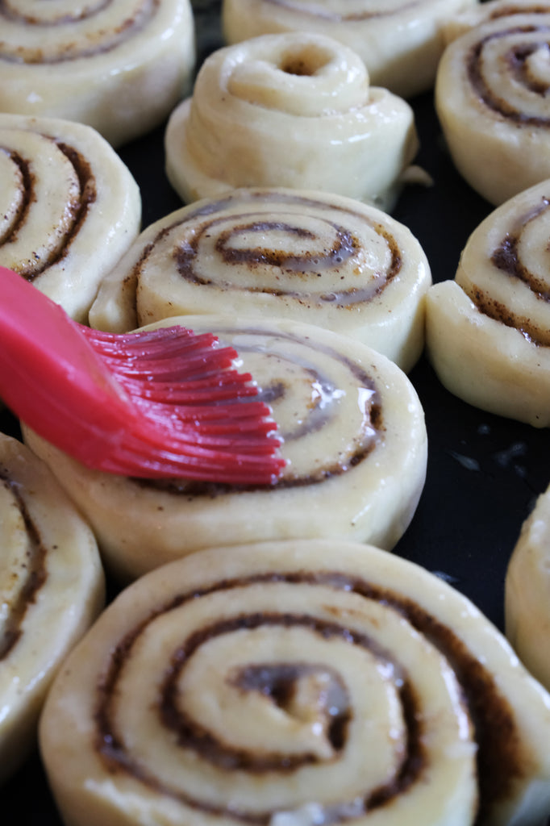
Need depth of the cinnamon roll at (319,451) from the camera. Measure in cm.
25.9 centimeters
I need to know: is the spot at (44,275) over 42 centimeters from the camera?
No
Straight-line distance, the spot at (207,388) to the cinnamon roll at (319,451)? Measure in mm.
25 millimeters
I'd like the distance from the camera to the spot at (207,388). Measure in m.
0.263 meters
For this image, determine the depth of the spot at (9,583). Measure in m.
0.245 meters
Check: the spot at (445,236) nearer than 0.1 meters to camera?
No
